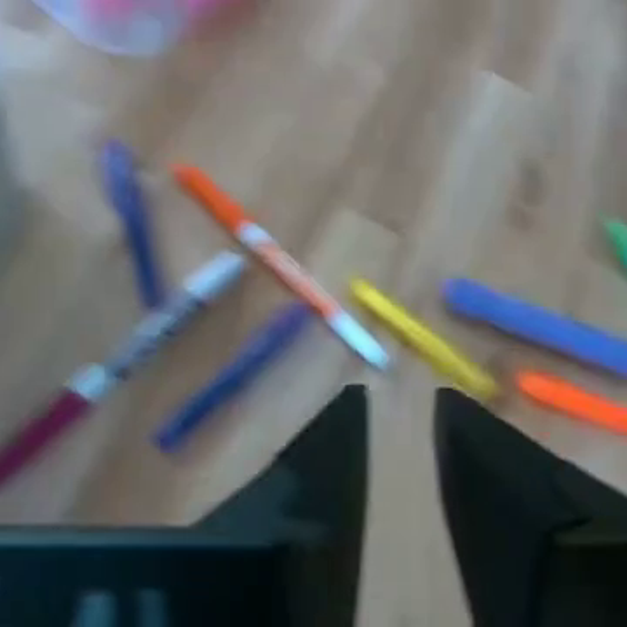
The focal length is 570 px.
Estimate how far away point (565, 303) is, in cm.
30.5
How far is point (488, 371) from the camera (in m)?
0.279
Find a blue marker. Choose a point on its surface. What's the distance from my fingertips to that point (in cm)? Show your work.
Where the fingertips would meet: pixel (411, 418), depth ~ 11.0 cm
Blue marker: pixel (276, 337), depth ~ 25.3 cm
Ahead = object depth - fingertip depth = 25.3 - 11.0 = 14.3 cm
Right of the fingertips ~ -4.7 cm
Down from the fingertips ~ -1.1 cm
Distance = sqrt(ahead**2 + right**2 + down**2) = sqrt(14.3**2 + (-4.7)**2 + (-1.1)**2) = 15.1 cm
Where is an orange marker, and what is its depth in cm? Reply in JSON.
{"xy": [554, 392], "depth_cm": 27.5}
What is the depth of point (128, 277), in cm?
25.1
